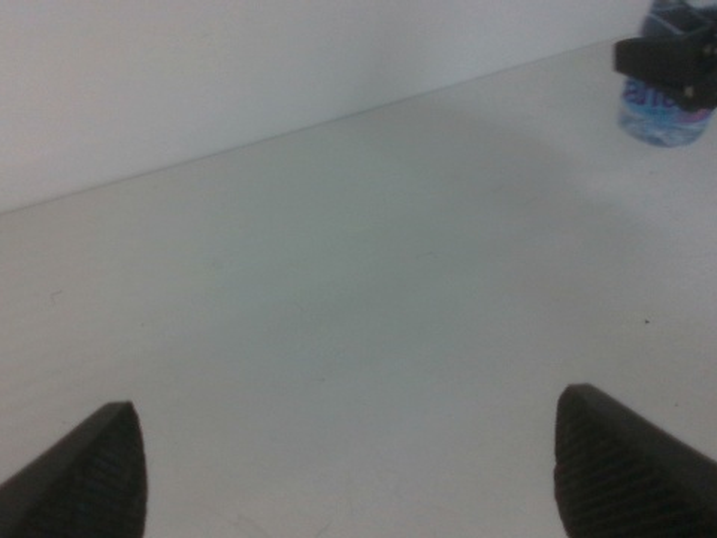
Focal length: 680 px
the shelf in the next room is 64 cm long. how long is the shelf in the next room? 64 cm long
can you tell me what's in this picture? a mostly empty pale surface with a clear bluish bottle and a dark gripper-like part at the top right, and two dark ridged gripper fingers at the bottom corners.
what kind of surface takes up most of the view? it's a plain, pale grey-white flat surface with a few small marks on it.
I need the actual distance from the held bottle located at (665, 103) to the point at (30, 447), not the on-screen one. Around 474 millimetres
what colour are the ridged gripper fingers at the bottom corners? they're dark, close to black.
